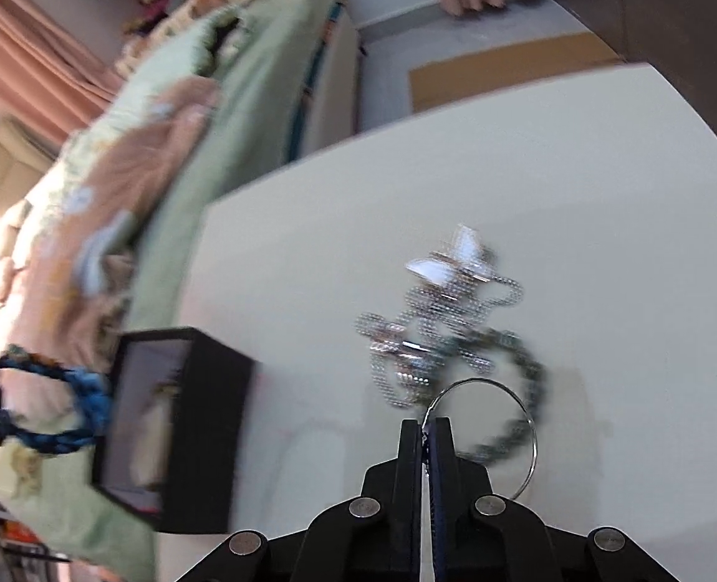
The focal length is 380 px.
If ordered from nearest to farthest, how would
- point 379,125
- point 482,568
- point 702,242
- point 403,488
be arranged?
point 482,568 → point 403,488 → point 702,242 → point 379,125

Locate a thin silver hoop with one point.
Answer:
[534,440]

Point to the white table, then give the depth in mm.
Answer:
(632, 217), 169 mm

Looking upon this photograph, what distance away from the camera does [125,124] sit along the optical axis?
2.398ft

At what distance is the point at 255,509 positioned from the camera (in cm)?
19.8

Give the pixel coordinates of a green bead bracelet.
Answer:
(532,385)

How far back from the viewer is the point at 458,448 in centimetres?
16.3

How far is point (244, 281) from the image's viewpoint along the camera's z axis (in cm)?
29.5

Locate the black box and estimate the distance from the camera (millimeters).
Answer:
[196,434], 196 millimeters

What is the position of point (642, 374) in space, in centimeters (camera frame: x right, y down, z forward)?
(12.6, 3.5, 13.4)

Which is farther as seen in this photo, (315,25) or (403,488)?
(315,25)

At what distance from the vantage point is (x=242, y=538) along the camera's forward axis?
0.211 feet

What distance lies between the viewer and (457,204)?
0.231 metres

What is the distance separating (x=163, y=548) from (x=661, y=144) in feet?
1.477

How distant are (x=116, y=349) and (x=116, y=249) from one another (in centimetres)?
23.6

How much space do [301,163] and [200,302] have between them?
0.151 metres

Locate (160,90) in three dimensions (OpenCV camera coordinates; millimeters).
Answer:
(-450, -446, 682)

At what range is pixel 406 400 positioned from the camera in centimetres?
18.7

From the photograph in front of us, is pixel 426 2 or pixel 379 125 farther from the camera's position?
pixel 426 2

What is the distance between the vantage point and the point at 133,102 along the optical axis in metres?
0.729

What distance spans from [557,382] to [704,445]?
3.08 inches
